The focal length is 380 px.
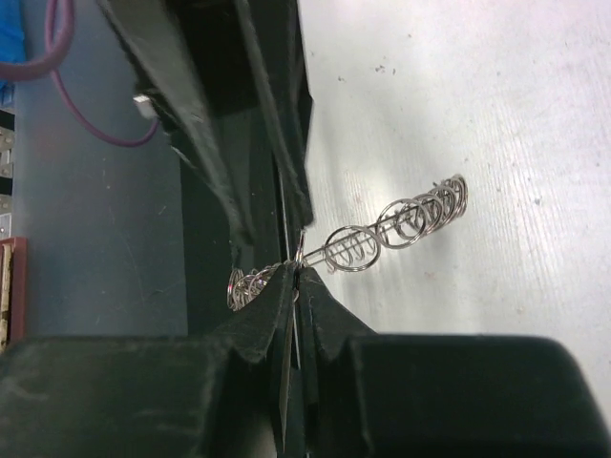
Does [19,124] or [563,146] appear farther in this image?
[19,124]

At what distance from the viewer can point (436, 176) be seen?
35.3cm

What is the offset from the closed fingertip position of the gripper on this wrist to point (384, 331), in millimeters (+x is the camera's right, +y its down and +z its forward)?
(79, 80, 206)

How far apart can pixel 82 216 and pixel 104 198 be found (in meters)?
0.05

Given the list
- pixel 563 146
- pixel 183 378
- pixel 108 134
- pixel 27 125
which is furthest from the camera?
pixel 27 125

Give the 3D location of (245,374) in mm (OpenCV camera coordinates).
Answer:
(-7, 17, 44)

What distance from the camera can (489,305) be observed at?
1.056 ft

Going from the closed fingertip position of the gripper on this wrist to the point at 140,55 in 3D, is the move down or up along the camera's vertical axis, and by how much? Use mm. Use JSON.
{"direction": "up", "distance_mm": 72}

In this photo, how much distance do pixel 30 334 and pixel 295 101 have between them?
0.64m

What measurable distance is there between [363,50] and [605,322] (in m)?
0.33

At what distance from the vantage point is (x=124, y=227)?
513 millimetres

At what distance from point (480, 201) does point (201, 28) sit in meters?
0.28

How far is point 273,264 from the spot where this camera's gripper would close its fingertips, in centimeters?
26.2

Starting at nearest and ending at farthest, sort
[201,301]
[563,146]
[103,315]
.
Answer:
[563,146]
[201,301]
[103,315]

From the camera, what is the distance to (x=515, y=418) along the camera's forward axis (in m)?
0.03

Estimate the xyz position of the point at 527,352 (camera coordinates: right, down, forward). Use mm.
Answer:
(20, 11, 33)

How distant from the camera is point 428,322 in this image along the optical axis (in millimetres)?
340

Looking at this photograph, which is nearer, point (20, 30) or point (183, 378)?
point (183, 378)

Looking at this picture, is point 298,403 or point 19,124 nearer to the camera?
point 298,403

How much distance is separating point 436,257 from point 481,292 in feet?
0.16

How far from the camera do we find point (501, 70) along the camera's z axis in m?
0.34

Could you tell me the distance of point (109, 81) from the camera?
0.56m

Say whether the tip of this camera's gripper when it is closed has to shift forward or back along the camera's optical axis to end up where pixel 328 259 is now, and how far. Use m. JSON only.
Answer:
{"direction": "forward", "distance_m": 0.234}

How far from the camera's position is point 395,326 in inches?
13.83

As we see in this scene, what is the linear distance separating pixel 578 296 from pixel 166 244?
43.5cm

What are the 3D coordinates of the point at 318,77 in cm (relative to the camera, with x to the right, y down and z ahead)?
(1.7, -16.8, 41.9)

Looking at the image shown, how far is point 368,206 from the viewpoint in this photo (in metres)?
0.38
